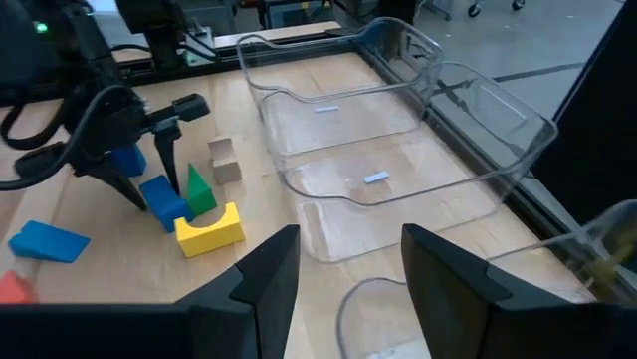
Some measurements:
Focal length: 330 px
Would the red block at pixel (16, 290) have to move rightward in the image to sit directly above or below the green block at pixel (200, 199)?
Yes

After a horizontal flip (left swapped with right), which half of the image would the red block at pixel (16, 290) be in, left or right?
Right

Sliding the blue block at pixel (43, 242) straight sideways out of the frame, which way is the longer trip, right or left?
Right

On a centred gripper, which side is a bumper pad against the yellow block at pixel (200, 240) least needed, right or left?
Right

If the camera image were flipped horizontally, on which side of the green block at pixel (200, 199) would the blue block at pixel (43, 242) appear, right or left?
Right

